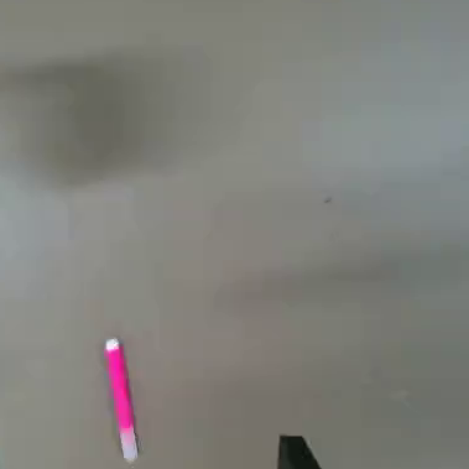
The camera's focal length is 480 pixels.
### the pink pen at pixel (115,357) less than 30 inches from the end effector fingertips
yes

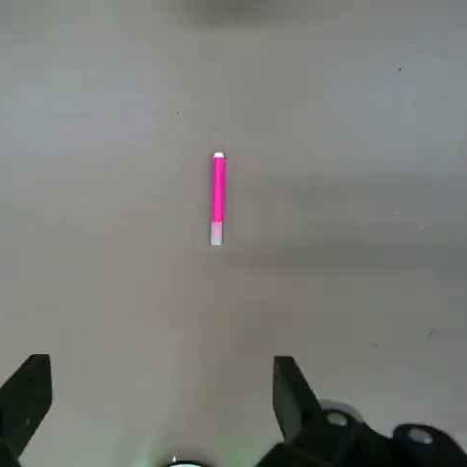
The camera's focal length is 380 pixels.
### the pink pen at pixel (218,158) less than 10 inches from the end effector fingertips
no

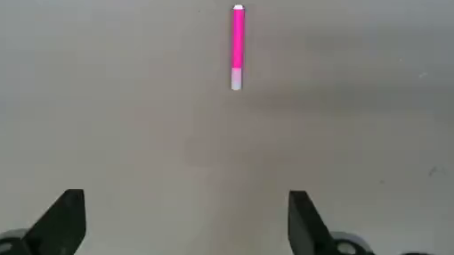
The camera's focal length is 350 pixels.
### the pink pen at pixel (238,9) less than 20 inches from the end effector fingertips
yes

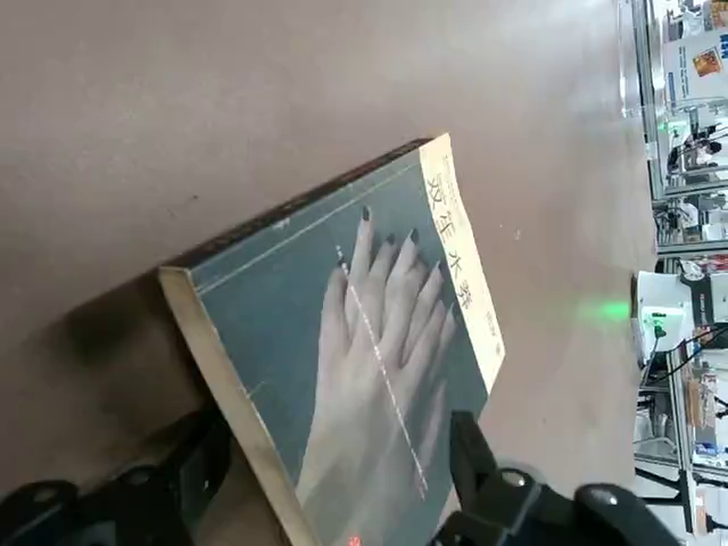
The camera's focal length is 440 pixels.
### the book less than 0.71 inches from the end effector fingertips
no

